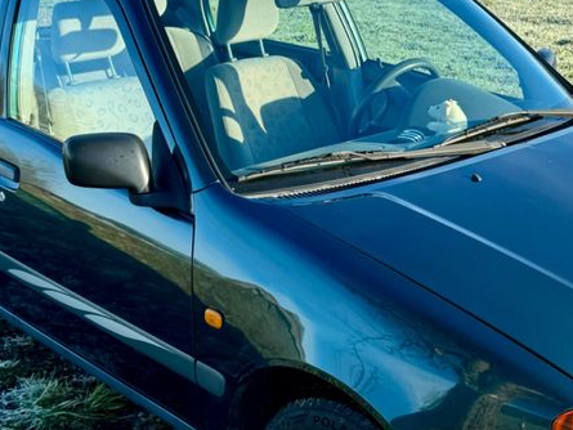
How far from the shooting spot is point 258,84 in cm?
297

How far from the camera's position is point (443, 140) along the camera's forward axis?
2987 mm

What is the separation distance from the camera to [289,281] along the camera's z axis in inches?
91.6

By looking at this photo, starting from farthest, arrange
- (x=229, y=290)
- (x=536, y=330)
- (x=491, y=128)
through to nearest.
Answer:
(x=491, y=128) → (x=229, y=290) → (x=536, y=330)

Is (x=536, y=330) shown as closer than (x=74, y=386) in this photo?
Yes

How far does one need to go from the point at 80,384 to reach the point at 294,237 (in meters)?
1.77

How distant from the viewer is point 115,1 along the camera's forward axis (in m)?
2.99

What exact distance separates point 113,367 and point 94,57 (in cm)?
104

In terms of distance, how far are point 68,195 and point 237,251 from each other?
2.75 ft

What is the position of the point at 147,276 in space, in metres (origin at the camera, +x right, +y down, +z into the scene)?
(-0.42, 0.19, 2.81)

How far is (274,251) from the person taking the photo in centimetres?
239

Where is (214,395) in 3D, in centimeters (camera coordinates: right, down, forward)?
(-21, 54, 267)

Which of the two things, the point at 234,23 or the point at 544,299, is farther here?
the point at 234,23

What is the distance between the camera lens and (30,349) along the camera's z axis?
4096 millimetres

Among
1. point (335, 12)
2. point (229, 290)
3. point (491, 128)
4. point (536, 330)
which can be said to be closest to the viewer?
point (536, 330)

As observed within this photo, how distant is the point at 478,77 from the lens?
3.51m

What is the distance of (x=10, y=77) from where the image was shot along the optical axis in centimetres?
340

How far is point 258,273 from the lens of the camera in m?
2.41

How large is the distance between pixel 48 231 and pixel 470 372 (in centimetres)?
175

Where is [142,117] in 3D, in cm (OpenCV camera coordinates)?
(-44, -29, 286)

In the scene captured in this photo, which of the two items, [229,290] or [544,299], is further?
[229,290]

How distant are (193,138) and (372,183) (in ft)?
1.77

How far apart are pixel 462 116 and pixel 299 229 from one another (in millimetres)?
1036
